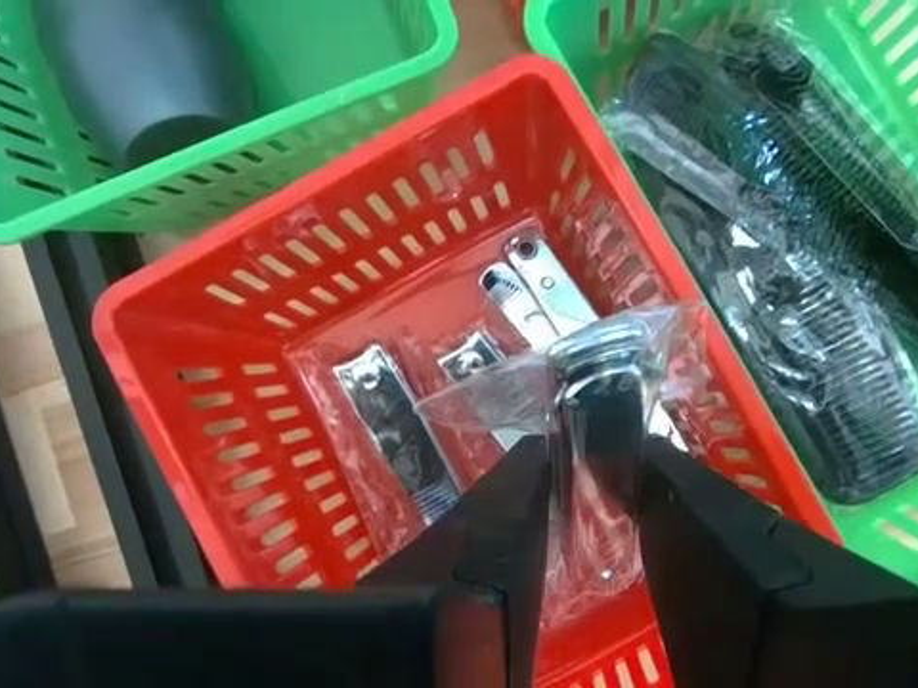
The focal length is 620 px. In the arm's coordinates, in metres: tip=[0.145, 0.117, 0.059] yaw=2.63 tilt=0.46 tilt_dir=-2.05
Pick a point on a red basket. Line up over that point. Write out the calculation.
Red basket: at (215, 325)
Going straight down, the gripper lands at: (584, 443)
Error right in the picture: about -0.093 m
Error up in the picture: about 0.030 m
Picture right, in the arm's axes = (cos(yaw), sin(yaw)) = (cos(2.63), sin(2.63)) = (-0.872, 0.490)
Picture up, in the arm's axes = (-sin(yaw), cos(yaw)) = (-0.490, -0.872)
Move = error right * picture right + error up * picture up = -0.093 * (-0.872, 0.490) + 0.030 * (-0.490, -0.872) = (0.066, -0.072) m
Goal = tip + move = (0.145, 0.117) + (0.066, -0.072) = (0.211, 0.045) m
Length of the move = sqrt(0.066^2 + (-0.072)^2) = 0.098 m
Lined up already (within 0.02 m)? 0.098 >= 0.02, so no
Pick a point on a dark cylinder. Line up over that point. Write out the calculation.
Dark cylinder: at (138, 77)
Going straight down, the gripper lands at: (584, 443)
Error right in the picture: about -0.107 m
Error up in the picture: about 0.089 m
Picture right, in the arm's axes = (cos(yaw), sin(yaw)) = (cos(2.63), sin(2.63)) = (-0.872, 0.490)
Picture up, in the arm's axes = (-sin(yaw), cos(yaw)) = (-0.490, -0.872)
Move = error right * picture right + error up * picture up = -0.107 * (-0.872, 0.490) + 0.089 * (-0.490, -0.872) = (0.050, -0.130) m
Goal = tip + move = (0.145, 0.117) + (0.050, -0.130) = (0.195, -0.013) m
Length of the move = sqrt(0.050^2 + (-0.130)^2) = 0.139 m
Lined up already (within 0.02 m)? 0.139 >= 0.02, so no
